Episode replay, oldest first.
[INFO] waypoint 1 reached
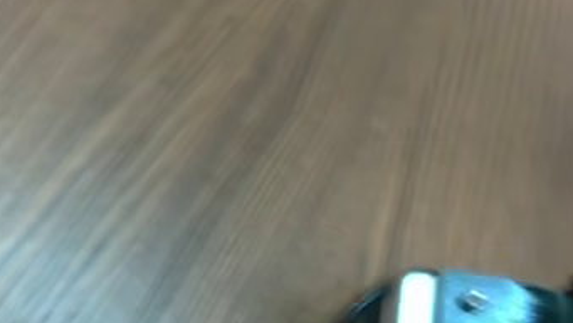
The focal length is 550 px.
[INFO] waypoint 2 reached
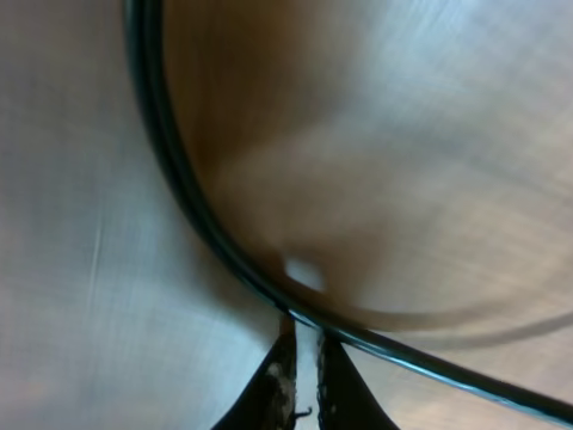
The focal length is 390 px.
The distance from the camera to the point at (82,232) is 7.9 centimeters.
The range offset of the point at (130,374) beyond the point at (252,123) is 3.1 centimeters.
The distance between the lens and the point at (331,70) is 6.4 centimeters.
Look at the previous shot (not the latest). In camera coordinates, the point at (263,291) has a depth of 27.8 centimeters.
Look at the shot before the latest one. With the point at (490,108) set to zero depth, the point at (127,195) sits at -13.3 centimeters.
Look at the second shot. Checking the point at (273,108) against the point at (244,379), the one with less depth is the point at (273,108).
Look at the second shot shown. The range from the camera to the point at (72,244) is 8.0 centimeters.
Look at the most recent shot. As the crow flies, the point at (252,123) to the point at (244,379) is 6.7 centimeters.
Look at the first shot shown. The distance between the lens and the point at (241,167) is 30.4 centimeters.
